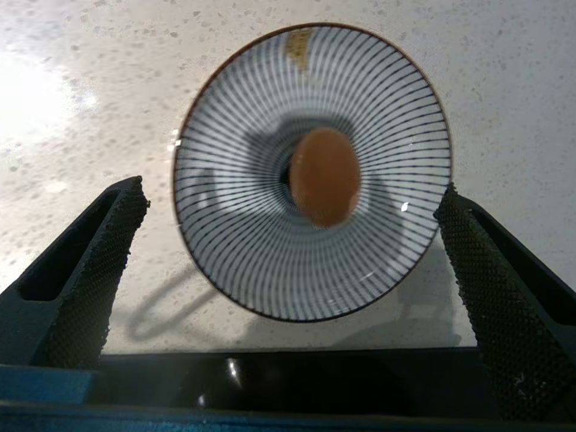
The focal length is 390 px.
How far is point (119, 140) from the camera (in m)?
0.217
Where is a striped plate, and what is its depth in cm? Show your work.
Location: (321, 75)
Endpoints: (271, 316), (349, 27)
Apparent size = √((349 − 271)² + (316 − 27)²) = 299 px
Real size ≈ 17.2 cm
Depth = focal length × real size ÷ apparent size = 390 × 17.2 ÷ 299 = 22.4 cm
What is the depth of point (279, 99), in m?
0.215
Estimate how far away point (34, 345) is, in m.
0.067
